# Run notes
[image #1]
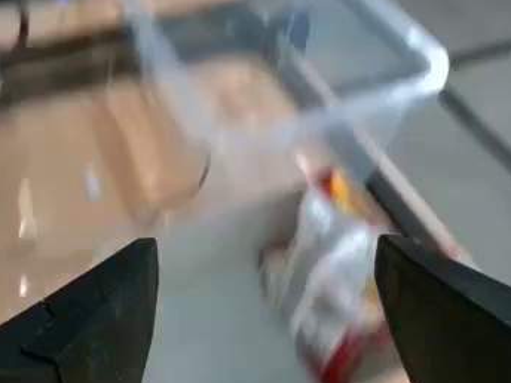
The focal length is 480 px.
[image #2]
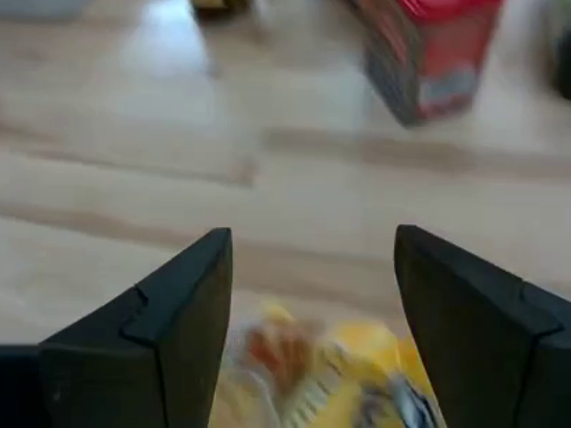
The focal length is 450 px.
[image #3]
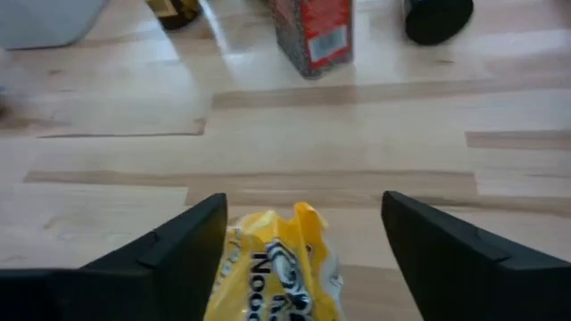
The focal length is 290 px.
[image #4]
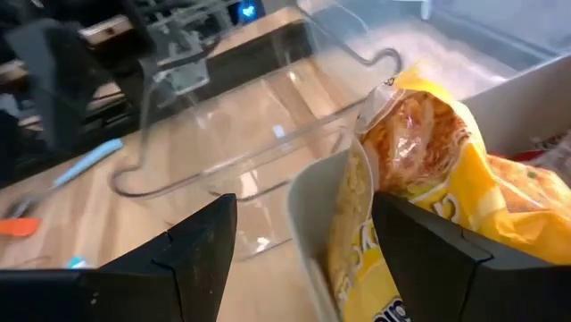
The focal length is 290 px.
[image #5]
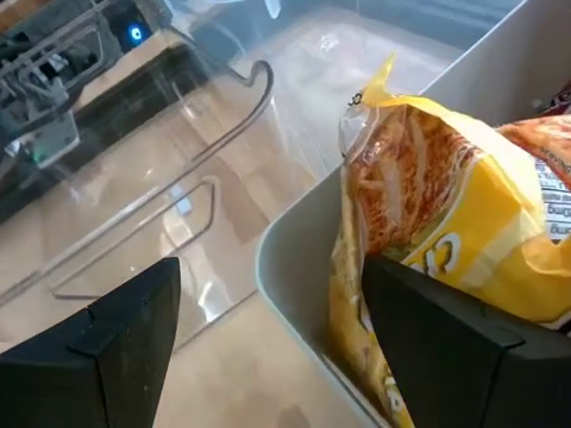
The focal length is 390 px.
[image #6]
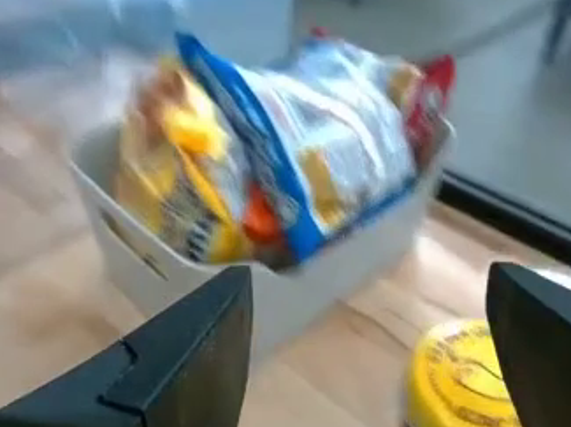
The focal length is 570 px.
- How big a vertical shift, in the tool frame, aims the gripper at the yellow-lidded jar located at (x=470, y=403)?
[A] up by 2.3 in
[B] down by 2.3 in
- [B] down by 2.3 in
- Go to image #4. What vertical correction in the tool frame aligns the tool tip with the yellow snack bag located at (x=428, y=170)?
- up by 0.7 in
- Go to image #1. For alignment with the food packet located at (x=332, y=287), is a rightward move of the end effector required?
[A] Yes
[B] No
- [A] Yes
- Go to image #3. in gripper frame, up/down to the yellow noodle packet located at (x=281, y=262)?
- down by 0.6 in
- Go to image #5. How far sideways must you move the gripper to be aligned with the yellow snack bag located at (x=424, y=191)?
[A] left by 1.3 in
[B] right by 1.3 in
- [B] right by 1.3 in
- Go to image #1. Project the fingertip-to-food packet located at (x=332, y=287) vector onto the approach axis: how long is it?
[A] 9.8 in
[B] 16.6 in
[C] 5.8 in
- [C] 5.8 in
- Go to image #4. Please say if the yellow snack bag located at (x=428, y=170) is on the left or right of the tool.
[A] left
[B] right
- [B] right
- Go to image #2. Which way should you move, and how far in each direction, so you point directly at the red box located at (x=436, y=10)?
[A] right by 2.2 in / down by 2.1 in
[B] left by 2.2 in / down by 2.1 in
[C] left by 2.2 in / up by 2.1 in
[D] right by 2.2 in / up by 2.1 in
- [D] right by 2.2 in / up by 2.1 in
